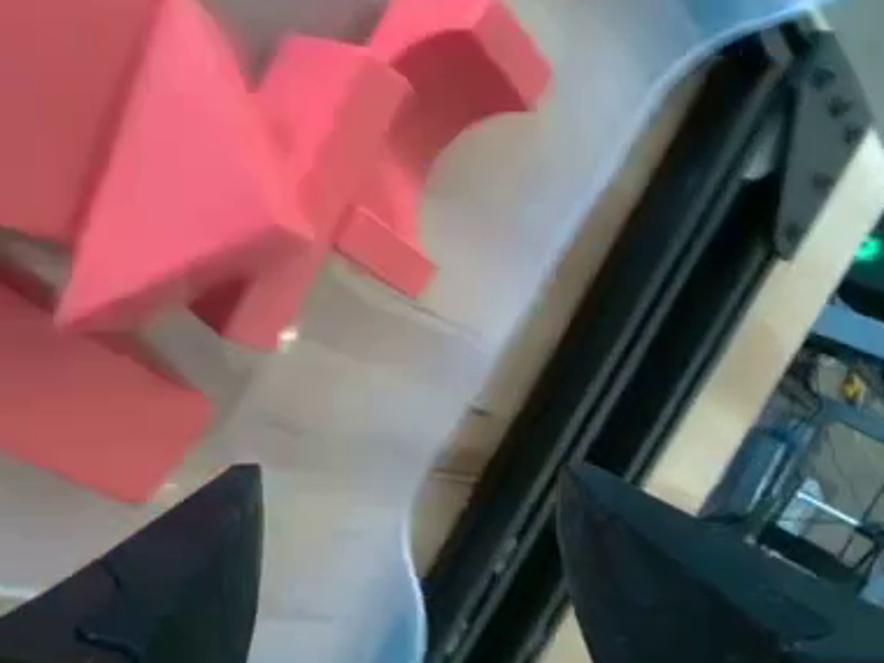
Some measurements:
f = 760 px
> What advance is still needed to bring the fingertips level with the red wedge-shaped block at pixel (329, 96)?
2.1 inches.
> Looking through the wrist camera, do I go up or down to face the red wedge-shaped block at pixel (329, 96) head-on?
Up.
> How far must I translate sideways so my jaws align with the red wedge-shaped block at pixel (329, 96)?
Left: 0.6 inches.
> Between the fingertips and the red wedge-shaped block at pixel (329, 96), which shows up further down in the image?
The fingertips.
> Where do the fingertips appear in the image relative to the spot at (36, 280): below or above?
Below.
